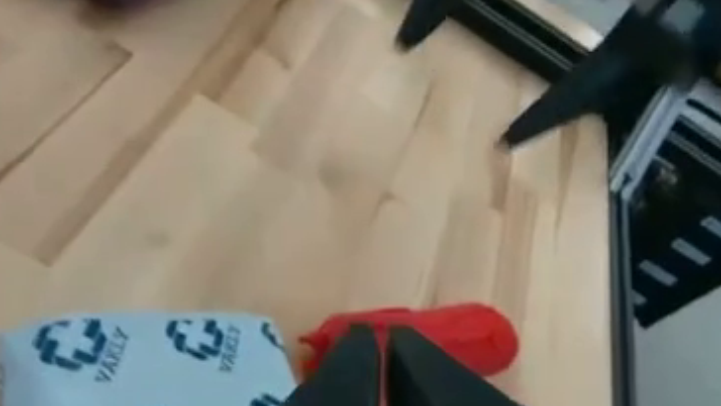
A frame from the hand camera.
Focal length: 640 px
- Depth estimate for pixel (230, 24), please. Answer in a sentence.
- Looking through the camera, pixel (230, 24) is about 18.7 inches away.
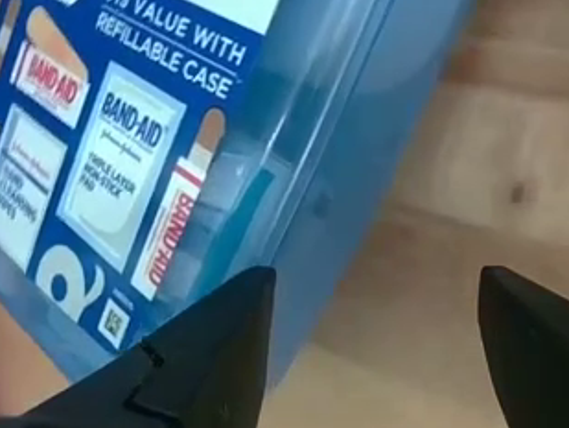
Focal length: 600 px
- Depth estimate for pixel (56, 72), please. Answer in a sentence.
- Looking through the camera, pixel (56, 72) is about 5.6 inches away.
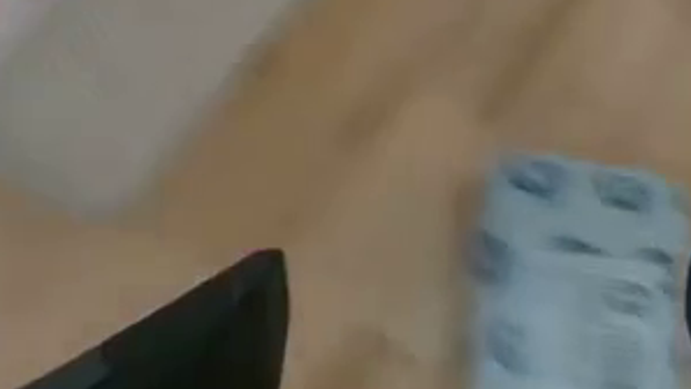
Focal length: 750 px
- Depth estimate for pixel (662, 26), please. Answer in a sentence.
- Looking through the camera, pixel (662, 26) is about 18.0 inches away.
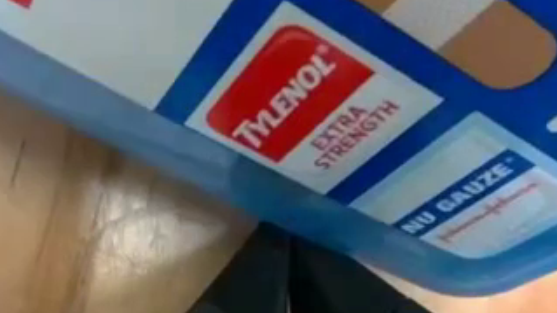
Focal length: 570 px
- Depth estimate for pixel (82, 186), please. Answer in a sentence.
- Looking through the camera, pixel (82, 186) is about 4.0 inches away.
